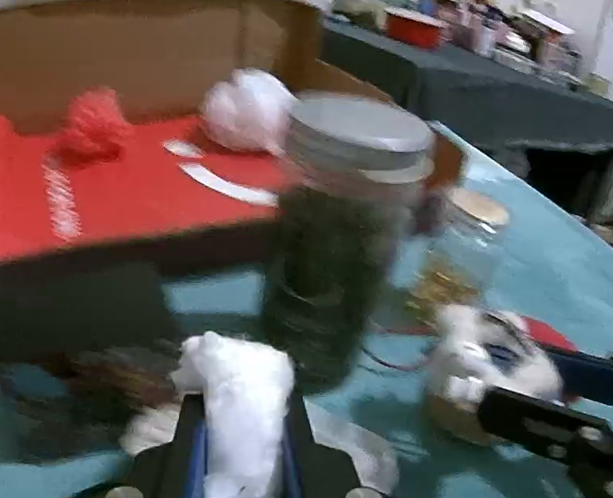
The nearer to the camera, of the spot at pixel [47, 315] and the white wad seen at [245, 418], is the white wad seen at [245, 418].
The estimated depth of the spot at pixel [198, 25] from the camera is 42 cm.
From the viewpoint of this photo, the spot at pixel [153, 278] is 17 cm away.
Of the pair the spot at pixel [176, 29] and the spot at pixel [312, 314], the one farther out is the spot at pixel [176, 29].
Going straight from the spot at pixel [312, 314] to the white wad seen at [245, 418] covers 9 cm.
